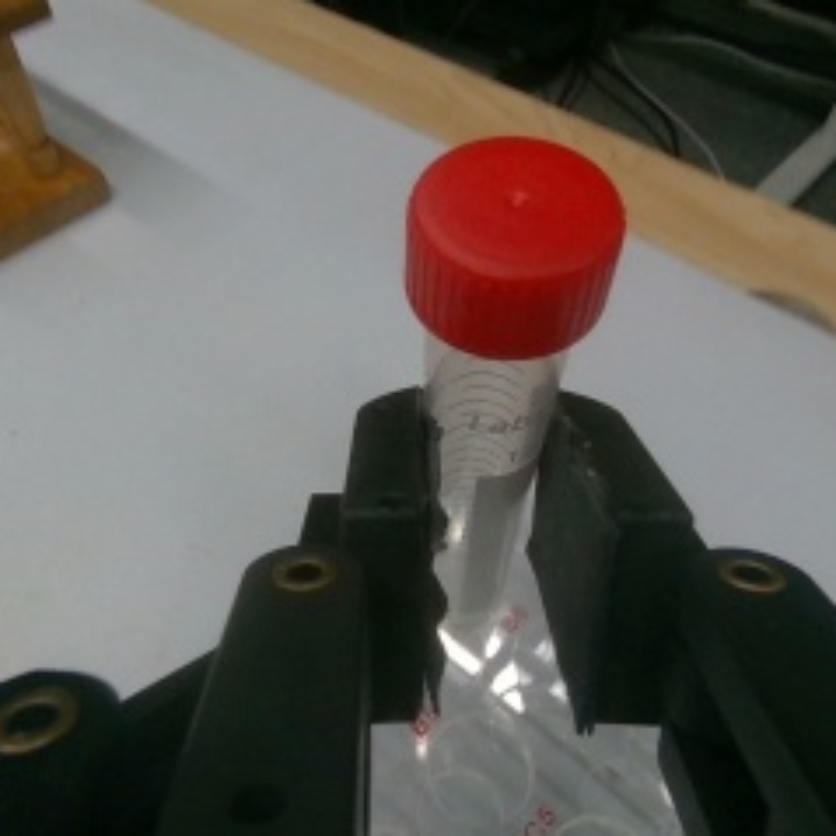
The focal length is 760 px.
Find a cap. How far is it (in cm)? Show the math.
Position in the image: (515, 201)
Endpoints: (515, 138), (515, 358)
Span in the image = 358 - 138 = 220 px
Physical span ~ 2.0 cm
Depth = focal length * physical span / span in the image = 760 * 2.0 / 220 = 6.9 cm
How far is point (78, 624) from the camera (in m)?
0.212
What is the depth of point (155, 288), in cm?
29.5
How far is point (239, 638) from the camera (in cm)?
6.3
